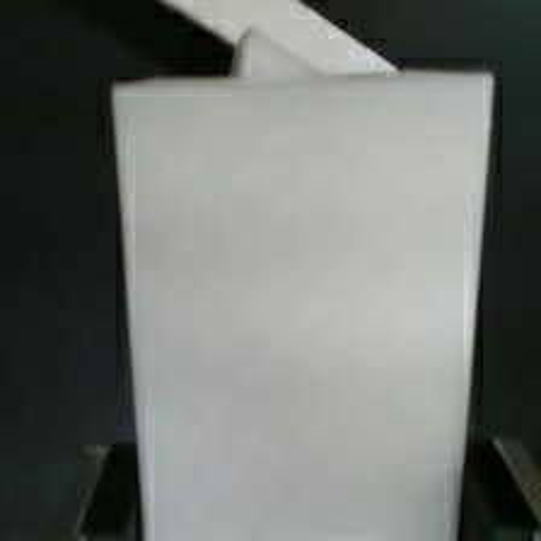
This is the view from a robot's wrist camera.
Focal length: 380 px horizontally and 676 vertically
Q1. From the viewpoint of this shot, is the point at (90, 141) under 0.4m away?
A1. Yes

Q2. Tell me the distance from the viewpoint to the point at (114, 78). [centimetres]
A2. 19.6cm

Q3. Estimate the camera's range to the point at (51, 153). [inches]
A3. 7.8in

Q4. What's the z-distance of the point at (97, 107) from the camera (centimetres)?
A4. 19.8cm

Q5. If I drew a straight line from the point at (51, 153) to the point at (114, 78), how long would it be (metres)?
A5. 0.040m

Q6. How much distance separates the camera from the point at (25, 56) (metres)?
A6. 0.189m

